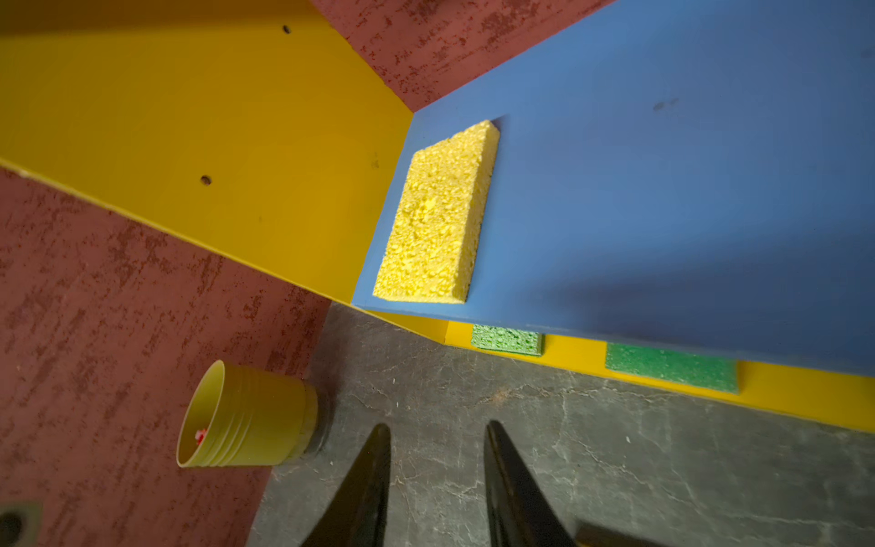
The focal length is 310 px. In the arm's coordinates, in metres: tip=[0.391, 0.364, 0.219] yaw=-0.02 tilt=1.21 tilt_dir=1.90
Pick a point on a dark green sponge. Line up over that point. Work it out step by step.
Dark green sponge: pixel (709, 373)
Spot straight below the gripper: (620, 467)
Error right in the picture ≈ 0.071 m
Error up in the picture ≈ 0.040 m
Picture right, in the arm's axes = (cos(yaw), sin(yaw)) = (cos(-0.02), sin(-0.02)) = (1.000, -0.020)
Picture up, in the arm's axes = (-sin(yaw), cos(yaw)) = (0.020, 1.000)
Move = error right · picture right + error up · picture up = 0.071 · (1.000, -0.020) + 0.040 · (0.020, 1.000) = (0.072, 0.039) m
Goal = tip + move = (0.391, 0.364) + (0.072, 0.039) = (0.463, 0.403) m
Distance to move = √(0.072² + 0.039²) = 0.082 m
Lined up before moving (within 0.02 m)? 0.082 ≥ 0.02, so no
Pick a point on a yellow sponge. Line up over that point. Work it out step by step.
Yellow sponge: pixel (426, 266)
Spot straight below the gripper: (620, 467)
Error right in the picture ≈ -0.038 m
Error up in the picture ≈ 0.098 m
Picture right, in the arm's axes = (cos(yaw), sin(yaw)) = (cos(-0.02), sin(-0.02)) = (1.000, -0.020)
Picture up, in the arm's axes = (-sin(yaw), cos(yaw)) = (0.020, 1.000)
Move = error right · picture right + error up · picture up = -0.038 · (1.000, -0.020) + 0.098 · (0.020, 1.000) = (-0.036, 0.099) m
Goal = tip + move = (0.391, 0.364) + (-0.036, 0.099) = (0.355, 0.463) m
Distance to move = √((-0.036)² + 0.099²) = 0.105 m
Lined up before moving (within 0.02 m)? 0.105 ≥ 0.02, so no
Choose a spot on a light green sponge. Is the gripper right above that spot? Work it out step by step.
Light green sponge: pixel (493, 338)
Spot straight below the gripper: (620, 467)
Error right in the picture ≈ -0.070 m
Error up in the picture ≈ 0.100 m
Picture right, in the arm's axes = (cos(yaw), sin(yaw)) = (cos(-0.02), sin(-0.02)) = (1.000, -0.020)
Picture up, in the arm's axes = (-sin(yaw), cos(yaw)) = (0.020, 1.000)
Move = error right · picture right + error up · picture up = -0.070 · (1.000, -0.020) + 0.100 · (0.020, 1.000) = (-0.068, 0.101) m
Goal = tip + move = (0.391, 0.364) + (-0.068, 0.101) = (0.323, 0.465) m
Distance to move = √((-0.068)² + 0.101²) = 0.122 m
Lined up (within 0.02 m)? 0.122 ≥ 0.02, so no
